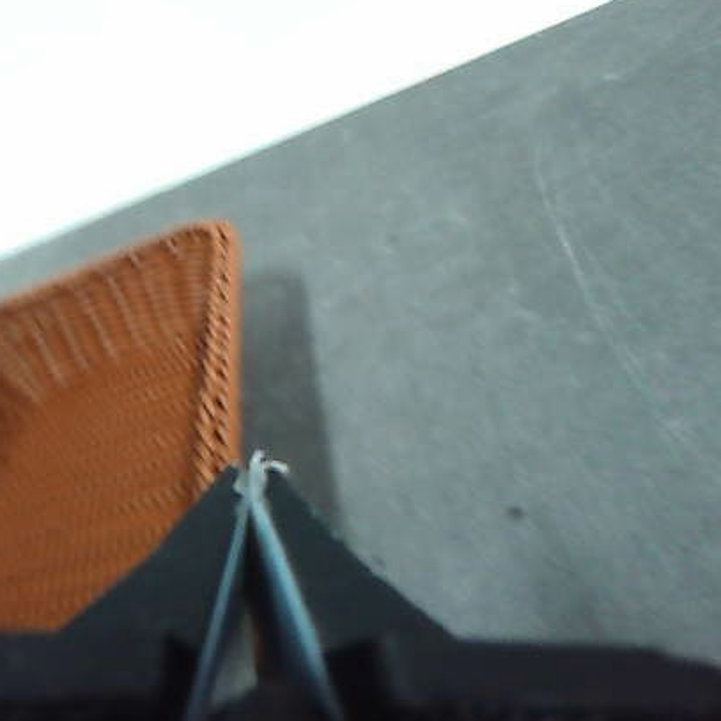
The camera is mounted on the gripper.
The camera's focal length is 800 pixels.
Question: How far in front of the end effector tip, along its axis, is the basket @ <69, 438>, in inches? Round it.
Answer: The basket @ <69, 438>: 10 inches.

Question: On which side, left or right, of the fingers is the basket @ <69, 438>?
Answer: Left for the basket @ <69, 438>.

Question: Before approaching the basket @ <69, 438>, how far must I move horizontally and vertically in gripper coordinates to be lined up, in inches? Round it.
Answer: It's 4 inches to the left and 5 inches down in the gripper's frame.

